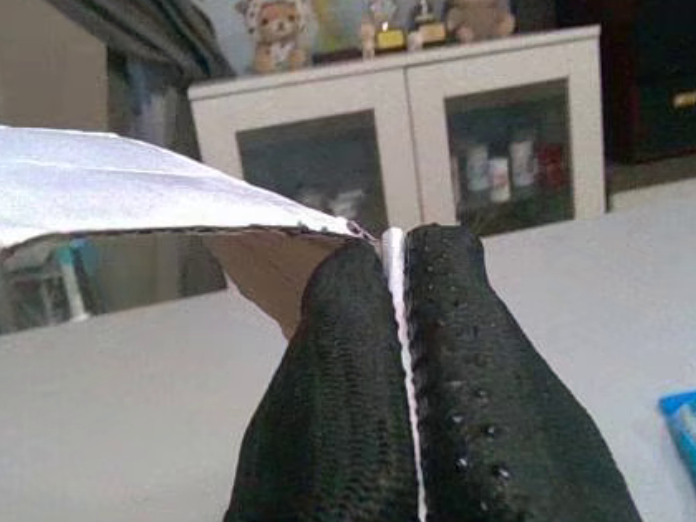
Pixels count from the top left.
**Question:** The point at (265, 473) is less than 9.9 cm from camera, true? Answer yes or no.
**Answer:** Yes.

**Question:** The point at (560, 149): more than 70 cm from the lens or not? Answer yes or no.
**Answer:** Yes.

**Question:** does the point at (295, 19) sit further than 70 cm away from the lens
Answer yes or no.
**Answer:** Yes.

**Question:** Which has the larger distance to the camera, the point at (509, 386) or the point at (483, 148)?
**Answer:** The point at (483, 148).

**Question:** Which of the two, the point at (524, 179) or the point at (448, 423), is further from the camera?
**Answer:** The point at (524, 179).

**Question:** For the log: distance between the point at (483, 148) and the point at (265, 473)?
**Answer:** 118.2 cm.

